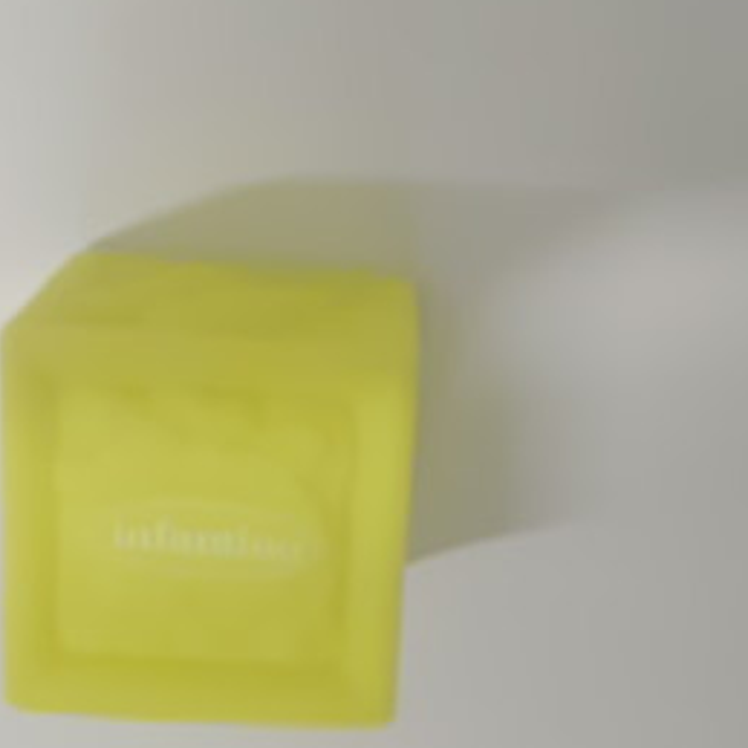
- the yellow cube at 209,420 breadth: 2.1 in
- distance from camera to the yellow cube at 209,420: 7.5 in
